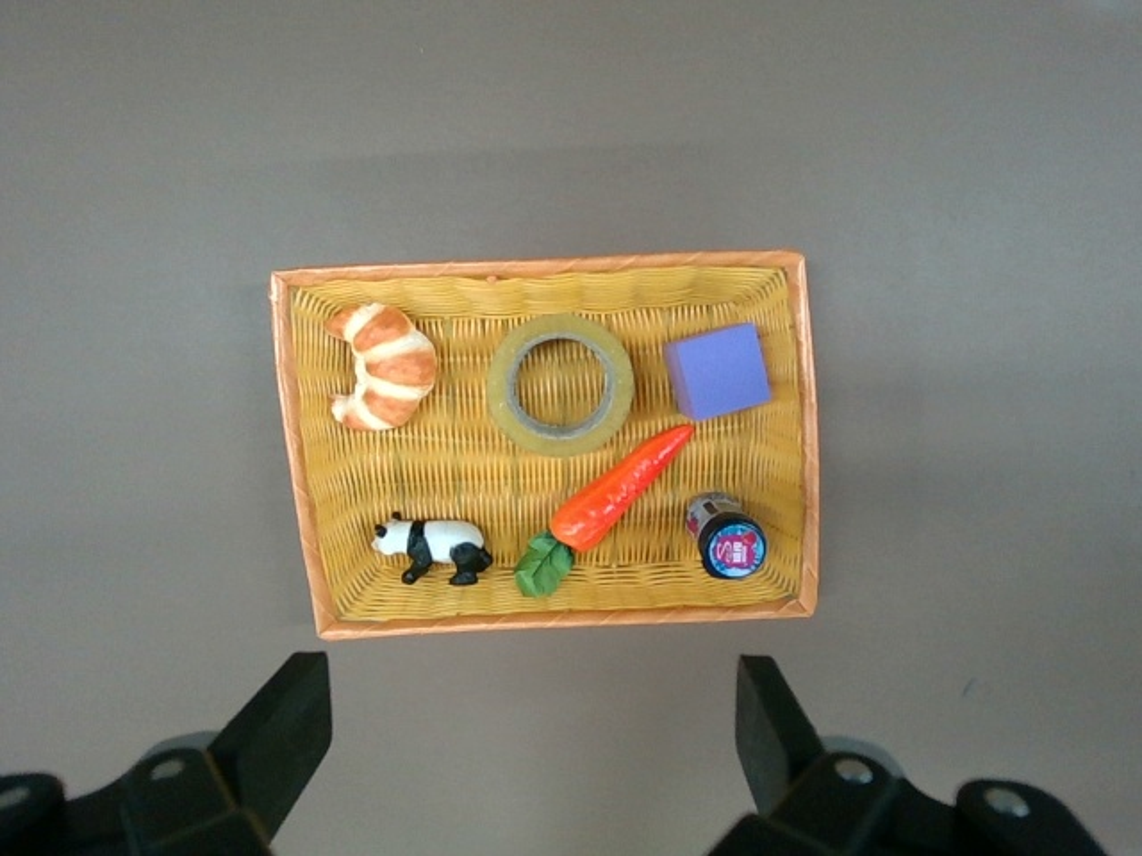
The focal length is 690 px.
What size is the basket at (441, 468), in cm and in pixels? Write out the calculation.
Real size ≈ 39.9 cm
Edge pixels: (288, 455), (816, 429)
Size in pixels = √((816 − 288)² + (455 − 429)²) = 529 px
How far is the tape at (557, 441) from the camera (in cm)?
52.7
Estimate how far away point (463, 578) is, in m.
0.566
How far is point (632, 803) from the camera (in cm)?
63.3
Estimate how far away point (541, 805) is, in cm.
63.0
